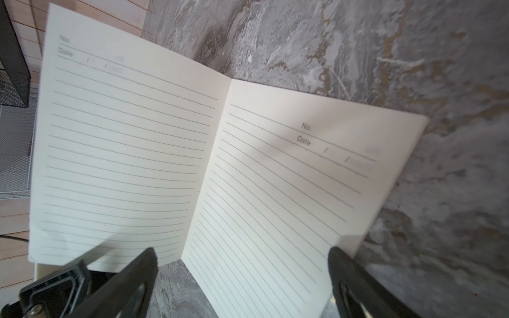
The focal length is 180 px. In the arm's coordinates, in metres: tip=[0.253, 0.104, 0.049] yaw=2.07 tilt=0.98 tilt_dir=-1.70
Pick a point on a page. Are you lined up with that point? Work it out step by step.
Page: at (289, 193)
Where the gripper would land if lowered vertically: (290, 239)
Offset right in the image ≈ -0.001 m
Offset up in the image ≈ 0.030 m
Image right, in the arm's axes = (cos(yaw), sin(yaw)) = (cos(2.07), sin(2.07)) = (-0.479, 0.878)
Image up, in the arm's axes = (-sin(yaw), cos(yaw)) = (-0.878, -0.479)
Move = offset right * image right + offset up * image up = -0.001 * (-0.479, 0.878) + 0.030 * (-0.878, -0.479) = (-0.026, -0.015) m
Goal = tip + move = (0.253, 0.104) + (-0.026, -0.015) = (0.227, 0.089) m
Length of the move = sqrt((-0.026)^2 + (-0.015)^2) = 0.030 m
Lined up (within 0.02 m)? 0.030 >= 0.02, so no
